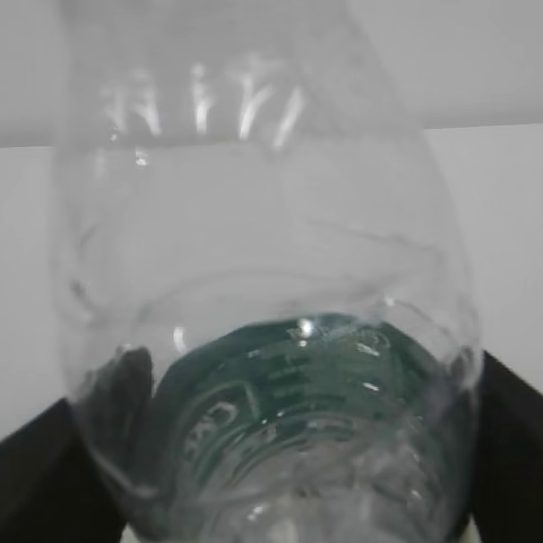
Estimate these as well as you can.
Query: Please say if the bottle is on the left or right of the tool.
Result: Left
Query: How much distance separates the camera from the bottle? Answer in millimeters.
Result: About 369 mm
